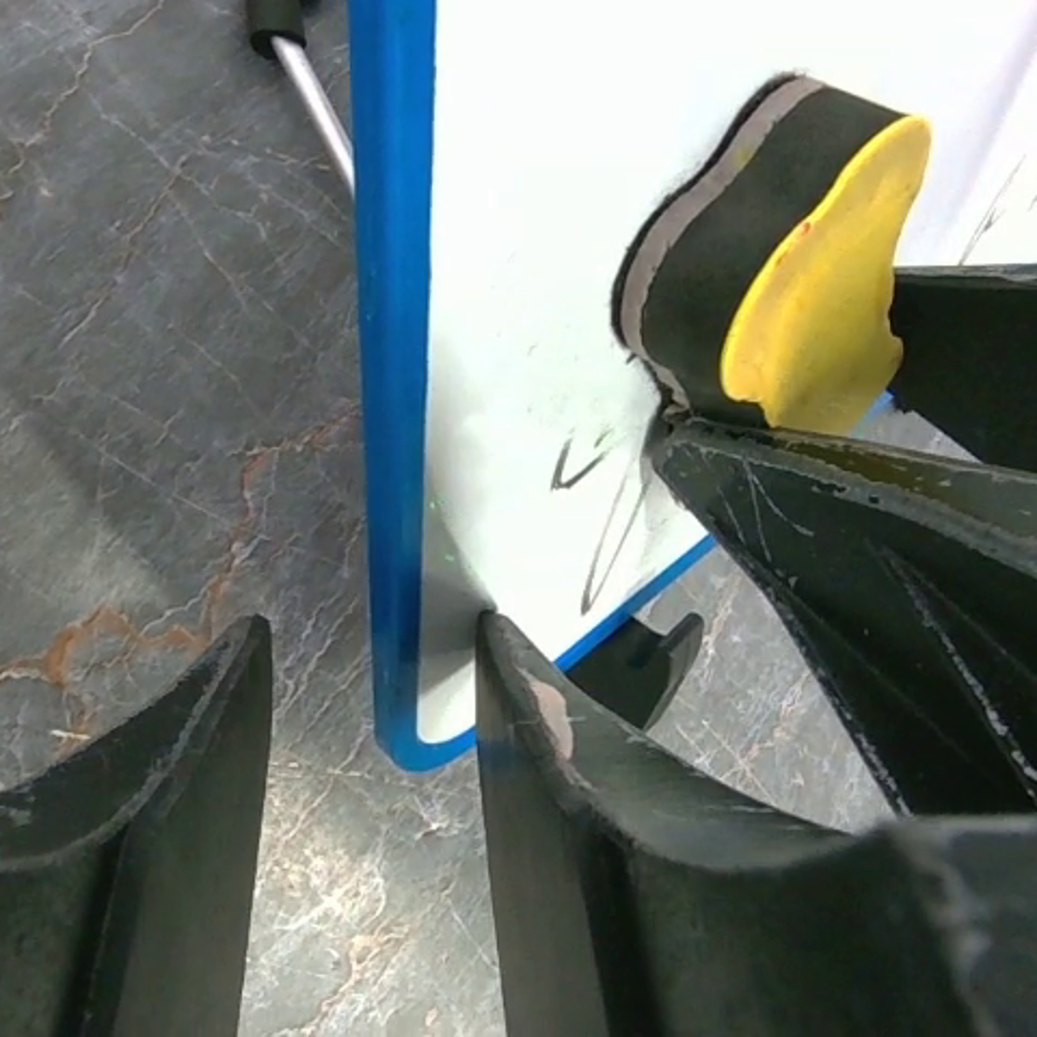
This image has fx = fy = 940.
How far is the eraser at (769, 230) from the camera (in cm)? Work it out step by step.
Actual span: about 4.3 cm
Endpoints: (743, 424), (790, 77)
Apparent span = sqrt((790 - 743)^2 + (424 - 77)^2) = 350 px
Depth = focal length * actual span / apparent span = 940 * 4.3 / 350 = 11.5 cm
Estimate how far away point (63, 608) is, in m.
0.159
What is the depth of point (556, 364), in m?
0.116
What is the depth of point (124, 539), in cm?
16.5
